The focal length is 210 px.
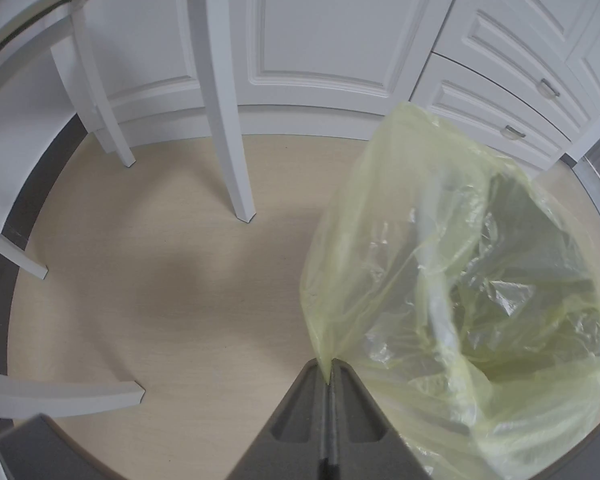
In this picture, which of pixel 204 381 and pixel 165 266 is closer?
pixel 204 381

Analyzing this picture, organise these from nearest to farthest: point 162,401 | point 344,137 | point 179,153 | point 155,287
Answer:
point 162,401 < point 155,287 < point 179,153 < point 344,137

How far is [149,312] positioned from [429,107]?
0.705m

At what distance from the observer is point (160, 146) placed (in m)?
0.468

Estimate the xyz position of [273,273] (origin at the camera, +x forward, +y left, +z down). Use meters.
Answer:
(0.322, 0.041, 0.052)

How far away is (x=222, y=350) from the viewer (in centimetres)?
26.1

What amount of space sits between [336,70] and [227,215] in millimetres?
359

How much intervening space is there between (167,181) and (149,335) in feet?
0.997

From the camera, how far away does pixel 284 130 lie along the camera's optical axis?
0.490 m

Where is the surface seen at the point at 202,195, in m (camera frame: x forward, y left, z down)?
(0.392, 0.191, -0.088)

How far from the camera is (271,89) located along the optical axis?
15.28 inches

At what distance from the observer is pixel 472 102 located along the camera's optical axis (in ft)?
1.200

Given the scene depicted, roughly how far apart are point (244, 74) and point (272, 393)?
0.547 metres

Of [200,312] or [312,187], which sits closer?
[200,312]

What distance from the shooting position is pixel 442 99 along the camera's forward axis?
1.245ft

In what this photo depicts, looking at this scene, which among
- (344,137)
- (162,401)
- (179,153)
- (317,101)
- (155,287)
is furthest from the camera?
(344,137)

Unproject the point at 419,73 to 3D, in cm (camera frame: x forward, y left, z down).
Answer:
(33.6, -24.1, -36.6)

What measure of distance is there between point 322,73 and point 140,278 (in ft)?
1.647

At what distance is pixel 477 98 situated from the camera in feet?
1.165

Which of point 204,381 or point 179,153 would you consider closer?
point 204,381

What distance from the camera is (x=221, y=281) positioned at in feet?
1.018

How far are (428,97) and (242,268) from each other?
54.4 centimetres

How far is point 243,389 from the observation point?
0.774 ft
